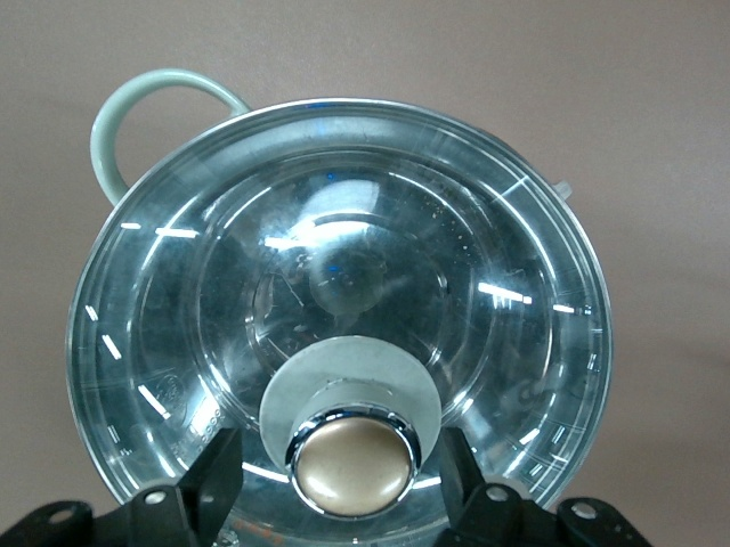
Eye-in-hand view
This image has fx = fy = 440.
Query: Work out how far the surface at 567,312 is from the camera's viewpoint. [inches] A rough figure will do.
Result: About 8 inches.
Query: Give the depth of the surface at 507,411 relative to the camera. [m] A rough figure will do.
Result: About 0.22 metres.
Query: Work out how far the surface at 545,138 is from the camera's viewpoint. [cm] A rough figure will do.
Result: About 32 centimetres.
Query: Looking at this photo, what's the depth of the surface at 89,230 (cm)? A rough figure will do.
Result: About 31 centimetres.
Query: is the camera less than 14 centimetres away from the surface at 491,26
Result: No.
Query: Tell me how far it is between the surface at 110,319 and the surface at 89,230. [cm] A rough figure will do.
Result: About 15 centimetres.
